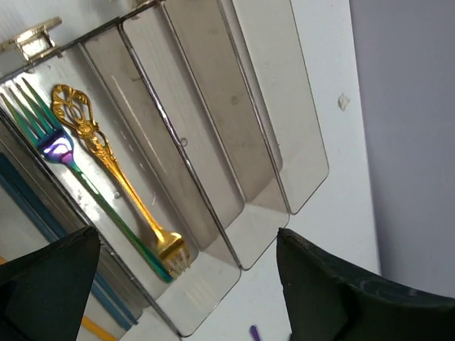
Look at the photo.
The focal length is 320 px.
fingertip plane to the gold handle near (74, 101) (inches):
4
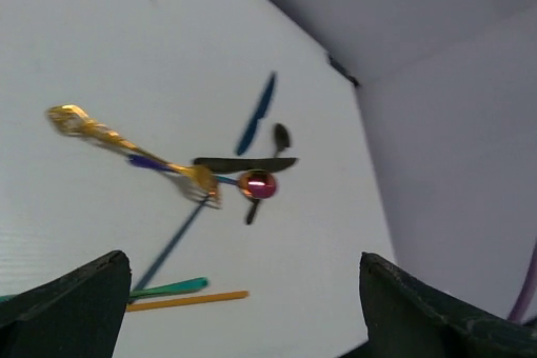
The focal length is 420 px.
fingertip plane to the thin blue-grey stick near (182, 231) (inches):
7
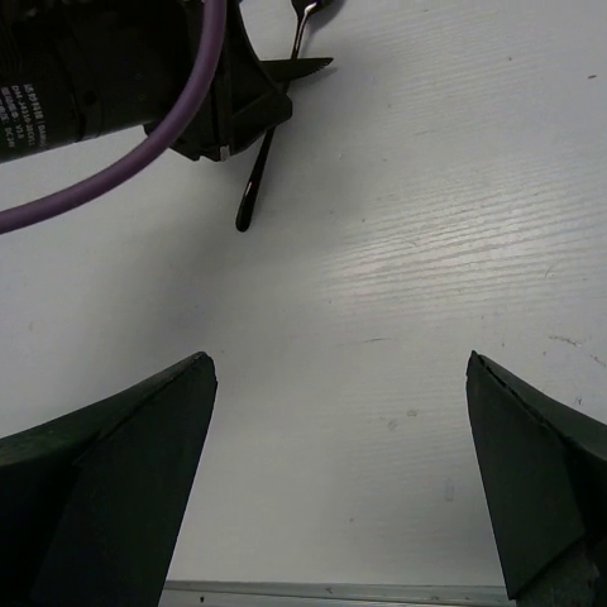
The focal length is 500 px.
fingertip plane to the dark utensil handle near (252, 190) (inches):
8
